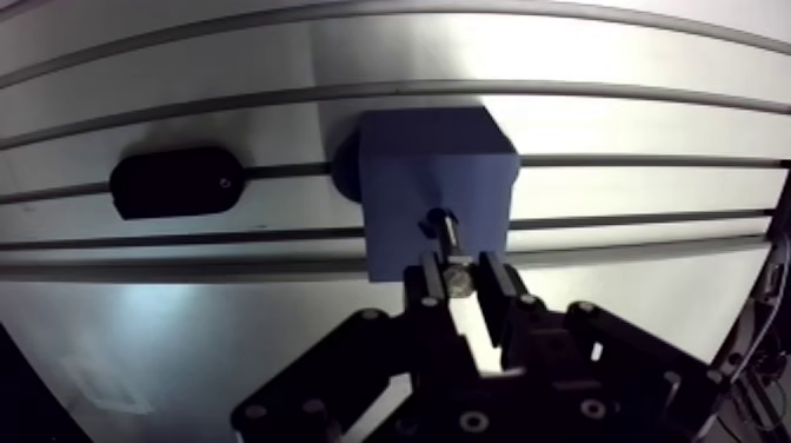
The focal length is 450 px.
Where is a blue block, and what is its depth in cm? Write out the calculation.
Pixel: (436, 177)
Edge pixels: (358, 202), (519, 162)
Size in the image = sqrt((519 - 358)**2 + (202 - 162)**2) = 166 px
Real size ~ 8.1 cm
Distance = focal length * real size / size in the image = 450 * 8.1 / 166 = 22.0 cm
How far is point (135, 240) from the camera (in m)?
0.325
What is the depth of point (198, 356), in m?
0.376
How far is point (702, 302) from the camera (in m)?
0.341
